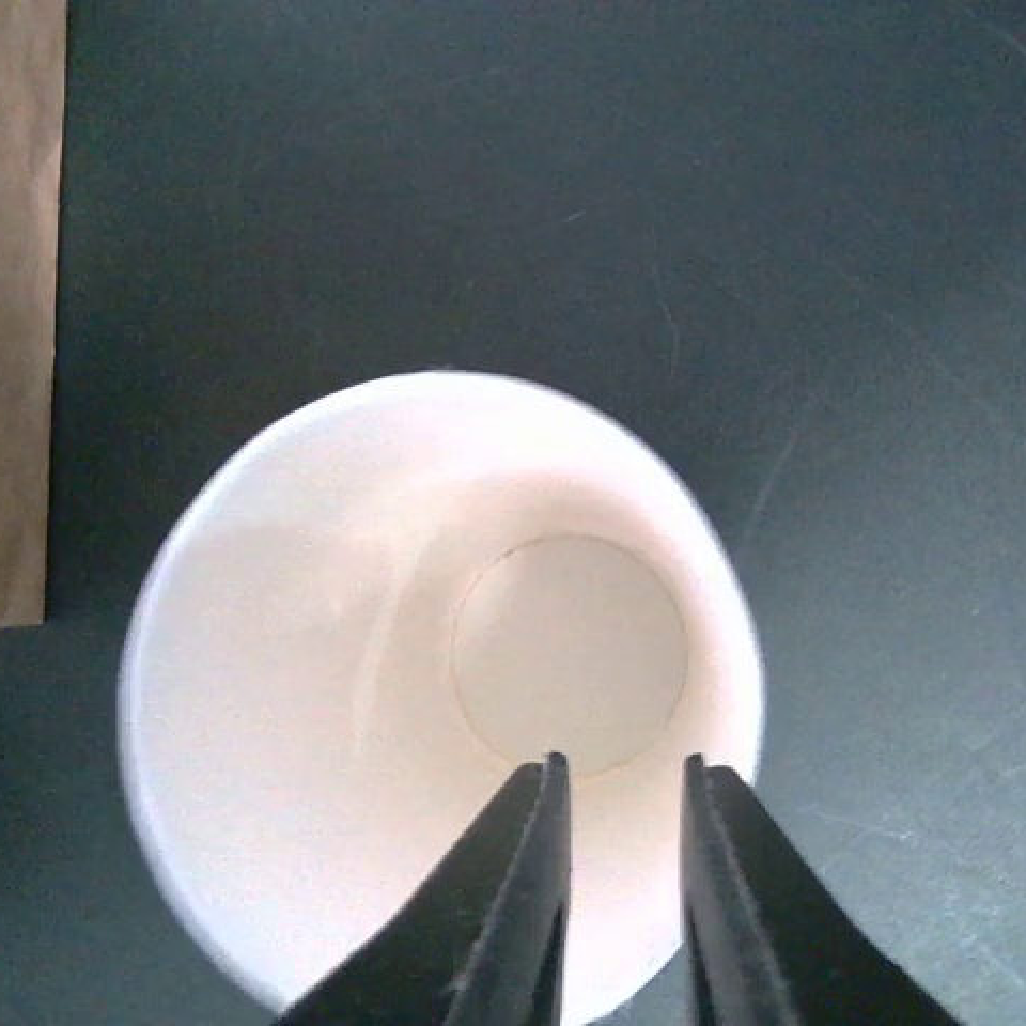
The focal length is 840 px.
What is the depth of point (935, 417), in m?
0.207
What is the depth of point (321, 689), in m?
0.152
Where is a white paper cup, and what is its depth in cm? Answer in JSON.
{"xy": [445, 578], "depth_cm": 19.1}
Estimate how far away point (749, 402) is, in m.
0.217
